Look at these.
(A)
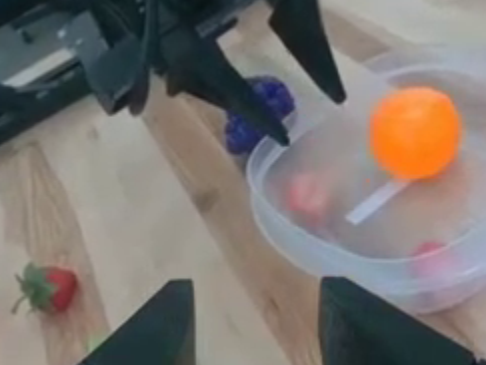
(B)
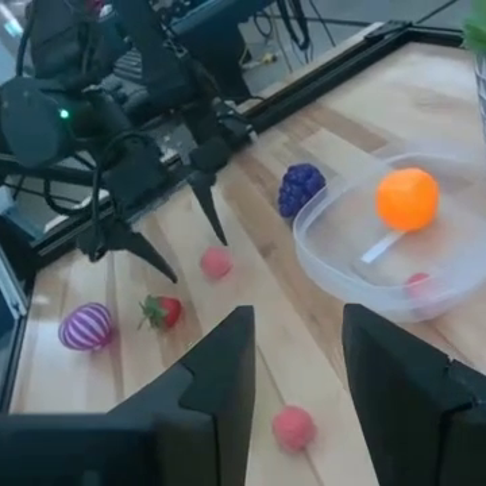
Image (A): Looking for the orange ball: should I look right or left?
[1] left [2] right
[2] right
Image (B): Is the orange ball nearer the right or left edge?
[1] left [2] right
[2] right
